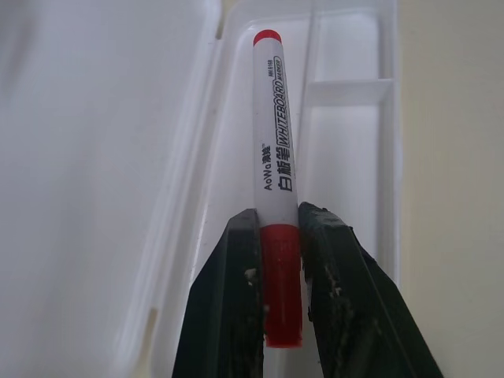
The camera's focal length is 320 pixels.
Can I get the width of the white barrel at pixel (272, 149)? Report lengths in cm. 1.3 centimetres
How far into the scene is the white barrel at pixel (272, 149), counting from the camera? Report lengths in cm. 10.4 centimetres
